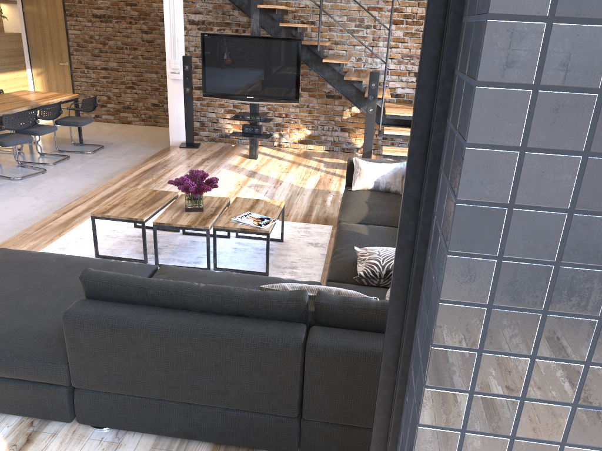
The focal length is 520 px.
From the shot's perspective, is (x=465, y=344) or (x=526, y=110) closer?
(x=526, y=110)

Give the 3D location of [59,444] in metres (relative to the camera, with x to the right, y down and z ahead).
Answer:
(-1.01, 0.88, 2.19)

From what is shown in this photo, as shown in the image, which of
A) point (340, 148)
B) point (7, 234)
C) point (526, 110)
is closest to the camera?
point (526, 110)

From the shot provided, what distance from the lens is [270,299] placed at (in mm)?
2046

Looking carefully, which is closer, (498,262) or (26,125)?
(498,262)

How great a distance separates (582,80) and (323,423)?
1.89m

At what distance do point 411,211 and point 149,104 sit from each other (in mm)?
9447

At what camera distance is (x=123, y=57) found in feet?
29.8

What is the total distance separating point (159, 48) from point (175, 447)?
320 inches

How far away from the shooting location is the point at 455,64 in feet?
1.76

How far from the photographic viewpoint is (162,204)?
13.0ft

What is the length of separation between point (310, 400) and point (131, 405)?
753mm

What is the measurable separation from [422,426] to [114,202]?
12.3ft

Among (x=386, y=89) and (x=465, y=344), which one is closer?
(x=465, y=344)

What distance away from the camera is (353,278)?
2972 millimetres

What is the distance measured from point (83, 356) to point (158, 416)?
0.39 meters

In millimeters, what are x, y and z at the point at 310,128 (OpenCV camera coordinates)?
(129, -1477, 7352)

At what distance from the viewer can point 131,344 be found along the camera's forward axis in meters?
2.06

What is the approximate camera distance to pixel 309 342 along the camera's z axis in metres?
1.96

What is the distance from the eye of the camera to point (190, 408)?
2133 millimetres

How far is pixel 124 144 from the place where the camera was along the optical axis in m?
8.10

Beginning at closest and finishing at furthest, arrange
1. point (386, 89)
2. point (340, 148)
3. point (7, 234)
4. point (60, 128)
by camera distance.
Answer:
point (7, 234) < point (386, 89) < point (340, 148) < point (60, 128)

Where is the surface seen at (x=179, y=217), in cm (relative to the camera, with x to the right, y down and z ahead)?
(-87, -11, 372)
